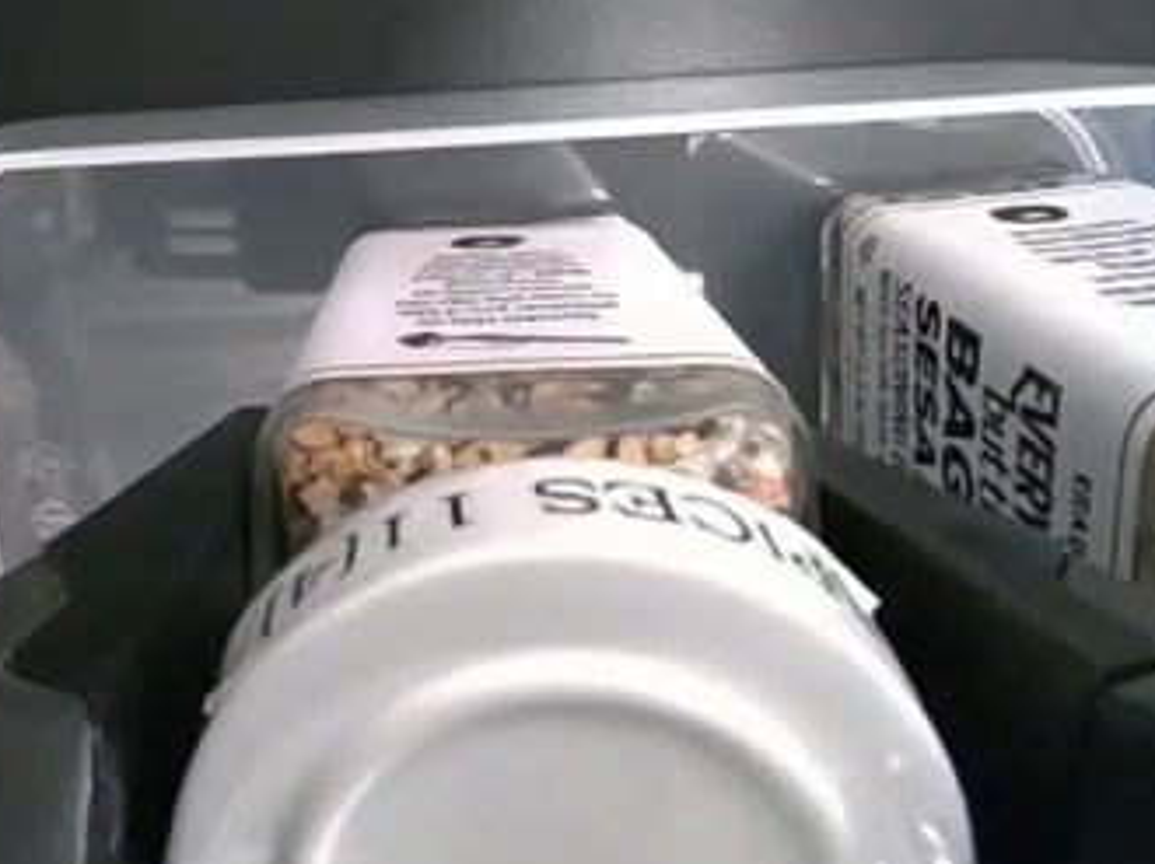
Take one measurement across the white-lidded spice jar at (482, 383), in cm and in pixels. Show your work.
Real size ≈ 3.7 cm
Endpoints: (279, 404), (753, 357)
Size in the image = √((753 − 279)² + (404 − 357)²) = 476 px
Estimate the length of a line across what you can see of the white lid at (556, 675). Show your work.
Real size ≈ 3.6 cm
Endpoints: (229, 675), (897, 675)
Size in the image = 897 − 229 = 668 px
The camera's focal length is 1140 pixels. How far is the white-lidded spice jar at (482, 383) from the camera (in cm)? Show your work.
Depth = focal length × real size / size in the image = 1140 × 3.7 / 476 = 8.9 cm
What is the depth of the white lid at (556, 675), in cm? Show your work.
Depth = focal length × real size / size in the image = 1140 × 3.6 / 668 = 6.1 cm
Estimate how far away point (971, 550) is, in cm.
7.4
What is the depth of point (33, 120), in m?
0.164
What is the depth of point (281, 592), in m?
0.066
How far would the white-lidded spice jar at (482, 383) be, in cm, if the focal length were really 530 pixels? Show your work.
Depth = focal length × real size / size in the image = 530 × 3.7 / 476 = 4.1 cm
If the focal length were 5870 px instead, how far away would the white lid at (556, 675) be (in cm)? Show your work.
Depth = focal length × real size / size in the image = 5870 × 3.6 / 668 = 31.6 cm
